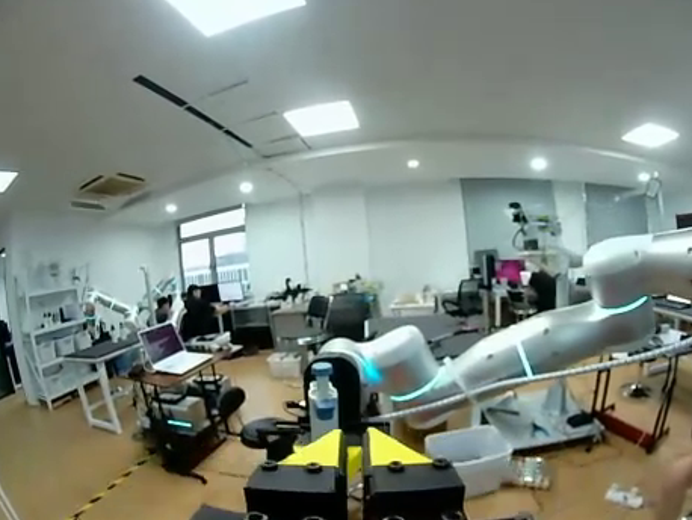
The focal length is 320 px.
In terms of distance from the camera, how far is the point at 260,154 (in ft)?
11.76

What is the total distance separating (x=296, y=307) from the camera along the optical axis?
3.97m

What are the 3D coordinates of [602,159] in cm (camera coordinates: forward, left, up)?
(332.6, -356.2, 161.8)

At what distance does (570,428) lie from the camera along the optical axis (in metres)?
1.50

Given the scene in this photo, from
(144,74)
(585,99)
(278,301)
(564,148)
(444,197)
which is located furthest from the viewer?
(444,197)

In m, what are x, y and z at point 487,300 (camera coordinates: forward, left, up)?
(4.345, -2.060, -0.535)

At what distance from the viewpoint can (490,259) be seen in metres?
4.62

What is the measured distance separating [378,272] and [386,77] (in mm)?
3284

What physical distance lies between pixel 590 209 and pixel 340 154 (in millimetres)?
4489

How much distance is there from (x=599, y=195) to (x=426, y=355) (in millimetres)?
6182

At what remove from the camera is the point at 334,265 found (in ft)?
16.65

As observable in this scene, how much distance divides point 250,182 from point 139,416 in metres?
3.27

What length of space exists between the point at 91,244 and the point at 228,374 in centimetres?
301.3

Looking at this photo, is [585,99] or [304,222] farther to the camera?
[304,222]

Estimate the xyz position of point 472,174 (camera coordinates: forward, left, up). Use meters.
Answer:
(4.689, -1.959, 1.405)

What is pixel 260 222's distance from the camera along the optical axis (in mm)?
5434

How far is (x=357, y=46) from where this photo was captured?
1.77 m

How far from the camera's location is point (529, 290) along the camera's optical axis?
12.547 feet

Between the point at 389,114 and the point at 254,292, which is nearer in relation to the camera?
the point at 389,114

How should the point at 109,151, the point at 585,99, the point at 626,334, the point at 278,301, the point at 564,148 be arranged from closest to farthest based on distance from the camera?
the point at 626,334 → the point at 585,99 → the point at 109,151 → the point at 564,148 → the point at 278,301

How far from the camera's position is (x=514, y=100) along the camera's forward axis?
2399 millimetres

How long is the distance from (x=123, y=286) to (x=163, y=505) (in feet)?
13.79

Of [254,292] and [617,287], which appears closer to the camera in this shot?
[617,287]
